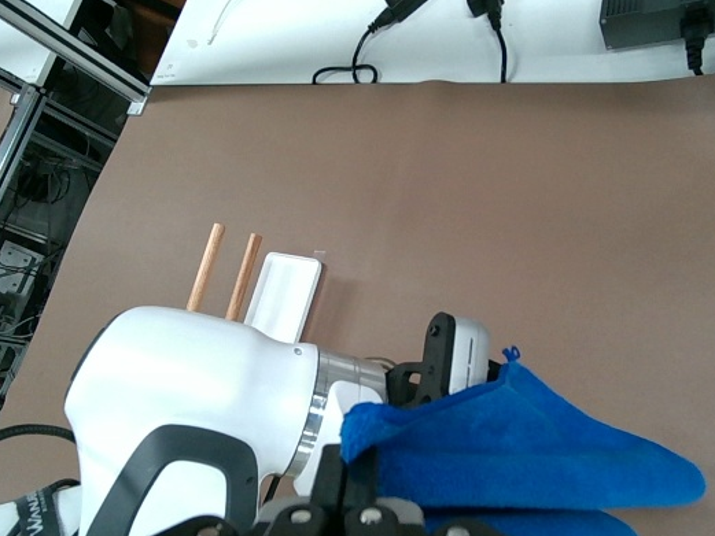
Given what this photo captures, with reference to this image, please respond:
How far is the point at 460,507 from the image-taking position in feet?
0.557

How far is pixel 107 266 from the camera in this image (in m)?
1.060

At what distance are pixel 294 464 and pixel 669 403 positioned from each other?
353 millimetres

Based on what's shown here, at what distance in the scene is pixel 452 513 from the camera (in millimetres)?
171

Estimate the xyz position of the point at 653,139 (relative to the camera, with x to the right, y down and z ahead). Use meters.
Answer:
(0.316, -0.138, 0.549)

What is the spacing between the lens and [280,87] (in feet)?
3.084

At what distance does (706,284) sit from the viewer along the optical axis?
18.76 inches

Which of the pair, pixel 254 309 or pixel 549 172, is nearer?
pixel 549 172

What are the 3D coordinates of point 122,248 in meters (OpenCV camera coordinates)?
(-0.452, -0.037, 1.052)

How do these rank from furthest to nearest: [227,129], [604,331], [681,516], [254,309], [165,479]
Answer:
[227,129]
[254,309]
[604,331]
[681,516]
[165,479]

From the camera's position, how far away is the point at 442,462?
0.567 feet

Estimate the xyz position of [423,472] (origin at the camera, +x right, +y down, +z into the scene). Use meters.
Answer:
(0.021, 0.066, 0.168)

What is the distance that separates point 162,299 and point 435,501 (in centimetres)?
84.3

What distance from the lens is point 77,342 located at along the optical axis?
1034 mm

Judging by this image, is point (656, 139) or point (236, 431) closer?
point (236, 431)

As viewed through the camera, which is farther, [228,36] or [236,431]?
[228,36]

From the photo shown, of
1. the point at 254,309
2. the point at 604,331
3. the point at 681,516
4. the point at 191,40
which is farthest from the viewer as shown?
the point at 191,40

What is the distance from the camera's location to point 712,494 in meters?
0.422

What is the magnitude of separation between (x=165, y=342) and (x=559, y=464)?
0.223m

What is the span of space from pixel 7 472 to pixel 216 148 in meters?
0.710

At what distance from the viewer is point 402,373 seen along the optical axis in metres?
0.343

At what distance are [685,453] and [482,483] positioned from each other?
0.374 meters

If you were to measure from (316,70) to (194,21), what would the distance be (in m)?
0.455
